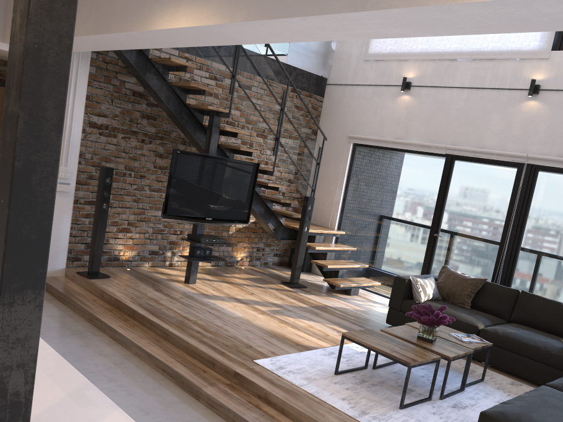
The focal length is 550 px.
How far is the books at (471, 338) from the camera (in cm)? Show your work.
Edges: (450, 336), (486, 340)
True size ≈ 31.1 cm
Size in the image = sqrt((486 - 450)^2 + (340 - 336)^2) = 36 px
Distance from the camera = focal length * true size / size in the image = 550 * 31.1 / 36 = 475.1 cm
